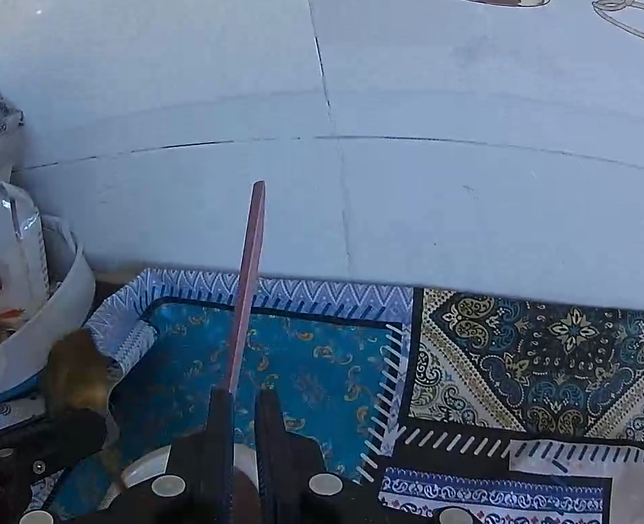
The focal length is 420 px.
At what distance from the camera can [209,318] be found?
359mm

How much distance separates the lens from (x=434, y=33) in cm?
19.1

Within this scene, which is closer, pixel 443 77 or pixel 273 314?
pixel 443 77

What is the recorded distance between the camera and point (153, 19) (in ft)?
0.705

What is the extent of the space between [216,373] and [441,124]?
0.836 feet

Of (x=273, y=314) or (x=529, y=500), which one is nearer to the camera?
(x=529, y=500)

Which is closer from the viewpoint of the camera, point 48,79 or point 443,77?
point 443,77

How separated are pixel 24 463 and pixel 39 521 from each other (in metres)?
0.066

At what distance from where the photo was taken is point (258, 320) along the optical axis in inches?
13.52

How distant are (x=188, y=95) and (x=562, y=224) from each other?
0.252 meters

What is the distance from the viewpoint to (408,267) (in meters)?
0.293

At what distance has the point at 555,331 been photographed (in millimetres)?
266

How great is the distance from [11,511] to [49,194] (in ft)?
1.135

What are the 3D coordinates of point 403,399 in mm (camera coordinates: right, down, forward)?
(63, 99, 295)

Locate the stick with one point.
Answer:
(249, 286)

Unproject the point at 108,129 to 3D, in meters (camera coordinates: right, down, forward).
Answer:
(-0.156, -0.105, 0.277)

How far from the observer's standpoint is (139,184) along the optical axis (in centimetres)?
30.6

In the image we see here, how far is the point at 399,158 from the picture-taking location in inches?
9.60
